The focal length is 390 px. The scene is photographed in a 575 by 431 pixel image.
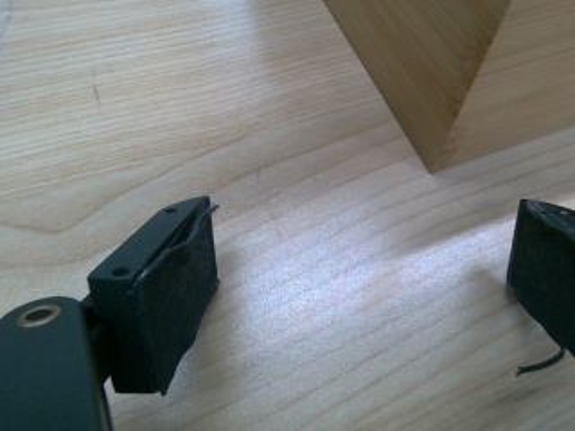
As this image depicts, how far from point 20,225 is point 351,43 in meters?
0.119

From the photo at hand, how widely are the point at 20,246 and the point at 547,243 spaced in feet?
0.426

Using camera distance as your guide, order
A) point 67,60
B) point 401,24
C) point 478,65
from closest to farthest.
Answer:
1. point 478,65
2. point 401,24
3. point 67,60

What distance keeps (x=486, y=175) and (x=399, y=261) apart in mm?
40

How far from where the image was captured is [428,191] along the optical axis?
111mm

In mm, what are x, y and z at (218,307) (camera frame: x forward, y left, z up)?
(101, 17, -23)

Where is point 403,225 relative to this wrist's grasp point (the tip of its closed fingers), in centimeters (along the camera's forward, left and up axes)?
(-0.5, -1.2, 0.5)

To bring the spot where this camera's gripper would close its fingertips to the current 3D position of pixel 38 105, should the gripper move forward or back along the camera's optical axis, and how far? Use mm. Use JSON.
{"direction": "forward", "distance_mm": 23}

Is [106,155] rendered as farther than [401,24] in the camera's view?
Yes

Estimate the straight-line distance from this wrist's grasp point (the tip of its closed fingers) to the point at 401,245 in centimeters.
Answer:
1.3

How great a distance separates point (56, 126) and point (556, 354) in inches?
6.20

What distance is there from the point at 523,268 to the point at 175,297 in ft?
0.238

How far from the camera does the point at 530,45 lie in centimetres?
7.8

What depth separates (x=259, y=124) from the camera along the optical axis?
0.414ft

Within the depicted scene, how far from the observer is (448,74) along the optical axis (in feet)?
0.295

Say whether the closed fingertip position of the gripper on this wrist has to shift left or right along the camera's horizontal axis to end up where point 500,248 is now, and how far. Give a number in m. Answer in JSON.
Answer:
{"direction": "right", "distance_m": 0.038}

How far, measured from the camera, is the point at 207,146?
0.405 feet

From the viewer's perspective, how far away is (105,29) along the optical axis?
15.1 cm

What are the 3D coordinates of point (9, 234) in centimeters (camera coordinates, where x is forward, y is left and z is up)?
(11.4, 7.6, -0.5)

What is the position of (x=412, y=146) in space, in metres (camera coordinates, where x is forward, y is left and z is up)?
(0.119, -0.039, 0.022)

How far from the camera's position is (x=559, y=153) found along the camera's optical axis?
0.114 metres

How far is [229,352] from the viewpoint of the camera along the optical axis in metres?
0.096

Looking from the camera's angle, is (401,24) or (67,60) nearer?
(401,24)

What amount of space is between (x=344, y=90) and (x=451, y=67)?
0.157 feet

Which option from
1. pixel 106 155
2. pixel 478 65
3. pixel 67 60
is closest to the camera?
pixel 478 65

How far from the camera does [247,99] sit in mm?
131

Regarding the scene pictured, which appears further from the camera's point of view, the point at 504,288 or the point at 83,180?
the point at 83,180
